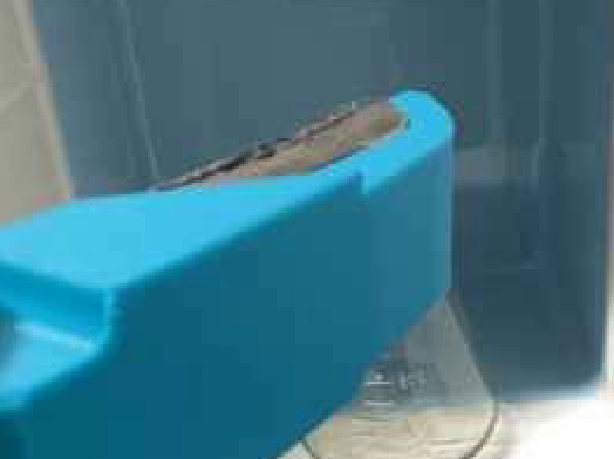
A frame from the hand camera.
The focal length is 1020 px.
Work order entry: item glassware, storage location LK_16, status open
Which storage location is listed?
The storage location listed is LK_16.
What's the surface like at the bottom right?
Pale and brightly lit
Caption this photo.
Gripper finger near clear glassware
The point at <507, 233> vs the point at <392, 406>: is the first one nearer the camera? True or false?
false
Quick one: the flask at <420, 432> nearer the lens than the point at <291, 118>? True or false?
true
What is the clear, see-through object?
It looks like a glass flask, partly hidden from view.
